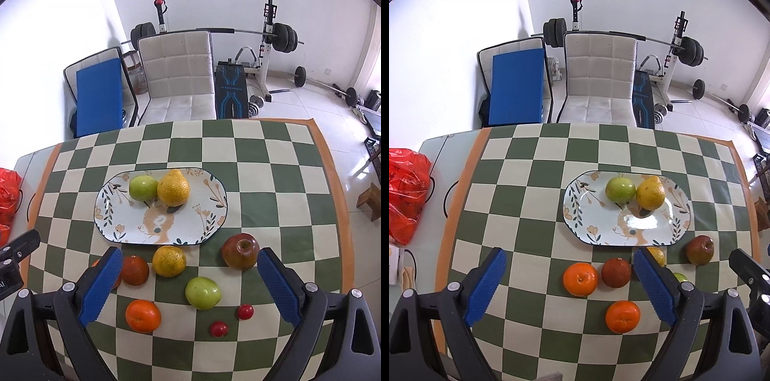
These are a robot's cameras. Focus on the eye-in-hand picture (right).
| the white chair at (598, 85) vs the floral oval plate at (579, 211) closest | The floral oval plate |
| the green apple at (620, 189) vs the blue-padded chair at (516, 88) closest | The green apple |
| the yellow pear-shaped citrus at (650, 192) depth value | 31.1 centimeters |
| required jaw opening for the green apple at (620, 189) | 5.7 centimeters |
